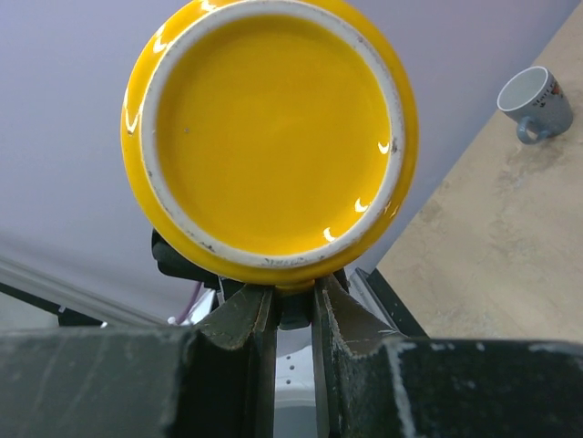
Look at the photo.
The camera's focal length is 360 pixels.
> The glazed yellow mug at pixel (270, 116) is how far from the camera in cm?
8.8
> The handle is how far from the camera in cm?
47.2
> The grey mug at pixel (531, 99) is how far from the camera in cm?
45.7
> Let me know the length of the grey mug at pixel (531, 99). Give it in cm.
10.0
